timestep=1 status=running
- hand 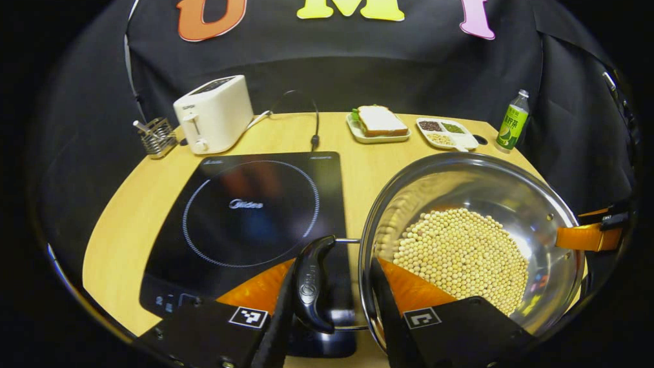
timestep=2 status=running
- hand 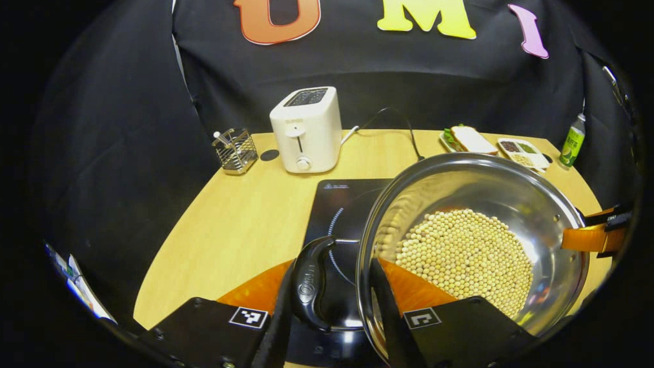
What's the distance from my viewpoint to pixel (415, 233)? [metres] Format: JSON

{"value_m": 0.200}

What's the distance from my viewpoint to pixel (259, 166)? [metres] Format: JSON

{"value_m": 0.483}

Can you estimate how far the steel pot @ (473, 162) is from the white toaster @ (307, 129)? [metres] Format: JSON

{"value_m": 0.276}

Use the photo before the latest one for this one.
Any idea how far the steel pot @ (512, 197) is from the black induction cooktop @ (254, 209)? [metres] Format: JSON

{"value_m": 0.335}

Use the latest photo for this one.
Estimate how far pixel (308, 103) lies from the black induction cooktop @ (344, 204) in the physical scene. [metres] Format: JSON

{"value_m": 0.233}

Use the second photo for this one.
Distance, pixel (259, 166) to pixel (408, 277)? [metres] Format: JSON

{"value_m": 0.448}

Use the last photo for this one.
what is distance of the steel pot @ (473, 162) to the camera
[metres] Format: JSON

{"value_m": 0.184}

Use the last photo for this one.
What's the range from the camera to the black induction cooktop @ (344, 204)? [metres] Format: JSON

{"value_m": 0.300}

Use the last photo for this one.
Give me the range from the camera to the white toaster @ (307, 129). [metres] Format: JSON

{"value_m": 0.359}

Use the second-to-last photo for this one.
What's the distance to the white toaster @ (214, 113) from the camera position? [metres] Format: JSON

{"value_m": 0.354}

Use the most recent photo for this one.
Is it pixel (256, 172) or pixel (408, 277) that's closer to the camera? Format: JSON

{"value": "pixel (408, 277)"}

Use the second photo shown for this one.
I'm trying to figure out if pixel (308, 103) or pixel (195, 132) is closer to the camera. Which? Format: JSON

{"value": "pixel (308, 103)"}

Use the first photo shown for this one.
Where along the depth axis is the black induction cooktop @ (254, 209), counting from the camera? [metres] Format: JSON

{"value_m": 0.255}

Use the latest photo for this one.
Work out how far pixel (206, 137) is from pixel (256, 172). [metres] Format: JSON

{"value_m": 0.399}

